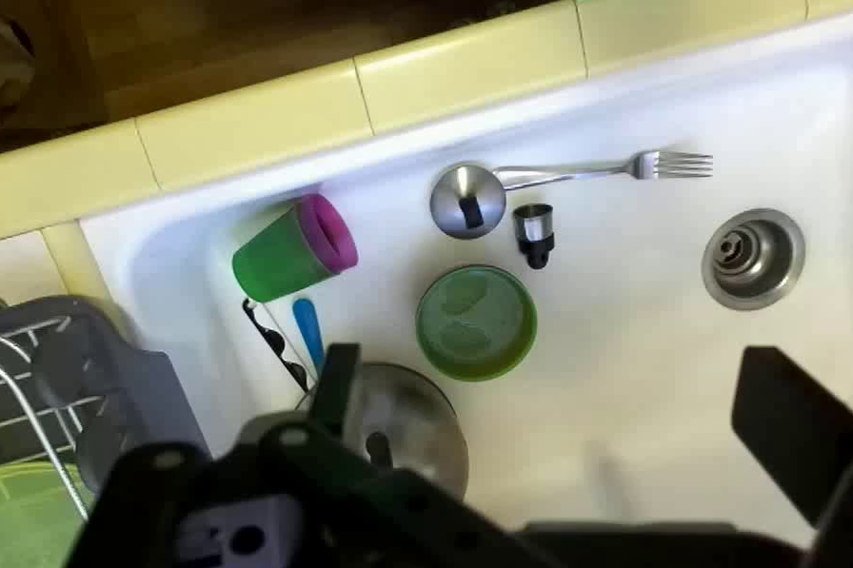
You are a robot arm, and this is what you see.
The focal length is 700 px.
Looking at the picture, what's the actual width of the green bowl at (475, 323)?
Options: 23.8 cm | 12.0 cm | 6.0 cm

12.0 cm

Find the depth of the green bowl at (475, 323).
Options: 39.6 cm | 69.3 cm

69.3 cm

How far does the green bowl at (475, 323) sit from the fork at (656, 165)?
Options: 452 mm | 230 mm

230 mm

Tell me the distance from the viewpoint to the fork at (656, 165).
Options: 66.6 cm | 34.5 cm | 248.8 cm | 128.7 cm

66.6 cm

